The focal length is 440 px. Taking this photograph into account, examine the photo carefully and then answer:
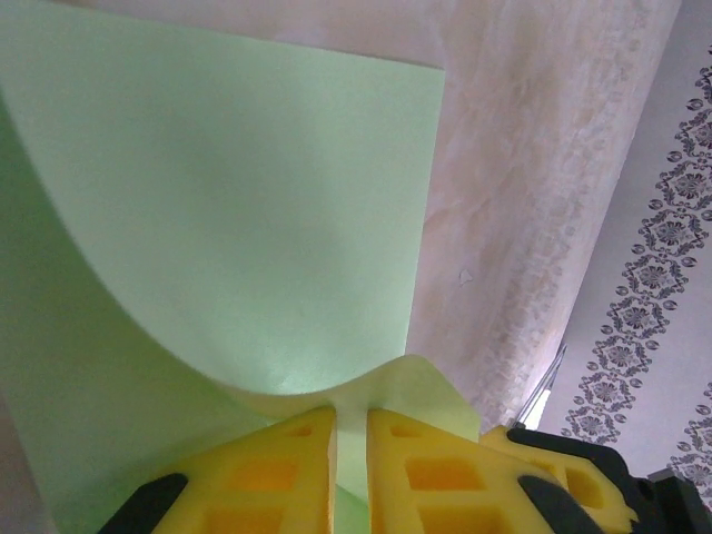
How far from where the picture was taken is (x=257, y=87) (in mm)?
65

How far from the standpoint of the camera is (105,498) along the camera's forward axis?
64mm

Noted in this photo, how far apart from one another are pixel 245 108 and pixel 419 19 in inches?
1.96

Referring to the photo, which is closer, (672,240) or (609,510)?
(609,510)

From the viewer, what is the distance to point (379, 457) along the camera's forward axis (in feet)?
0.229

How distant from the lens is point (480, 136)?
137 mm

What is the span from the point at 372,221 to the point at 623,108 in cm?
36.4

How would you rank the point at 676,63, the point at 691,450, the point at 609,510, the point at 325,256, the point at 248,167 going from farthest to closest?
the point at 691,450 > the point at 676,63 > the point at 609,510 > the point at 325,256 > the point at 248,167

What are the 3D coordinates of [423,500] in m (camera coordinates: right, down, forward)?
(0.010, 0.031, 0.058)

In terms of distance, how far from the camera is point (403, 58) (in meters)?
0.091

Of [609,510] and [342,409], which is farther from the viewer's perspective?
[609,510]

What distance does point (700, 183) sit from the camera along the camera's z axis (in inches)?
20.12

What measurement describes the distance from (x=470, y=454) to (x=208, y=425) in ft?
0.149

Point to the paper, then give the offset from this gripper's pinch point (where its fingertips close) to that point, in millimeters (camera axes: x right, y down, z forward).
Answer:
(224, 200), offset (-20, -45, -27)

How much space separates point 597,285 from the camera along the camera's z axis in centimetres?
59.4

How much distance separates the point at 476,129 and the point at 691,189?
53.6cm

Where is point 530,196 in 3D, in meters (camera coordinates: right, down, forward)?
(0.087, -0.036, 0.208)

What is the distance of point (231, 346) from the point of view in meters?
0.078
